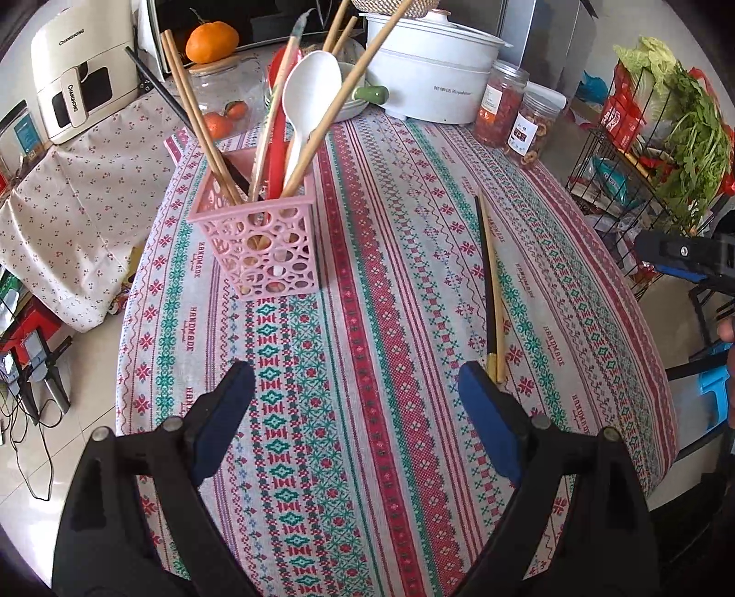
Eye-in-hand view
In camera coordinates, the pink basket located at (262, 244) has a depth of 0.172 metres.
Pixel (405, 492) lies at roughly 0.148 metres from the camera.
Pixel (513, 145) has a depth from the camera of 0.335 metres.
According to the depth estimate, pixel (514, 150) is 0.340 metres from the camera.
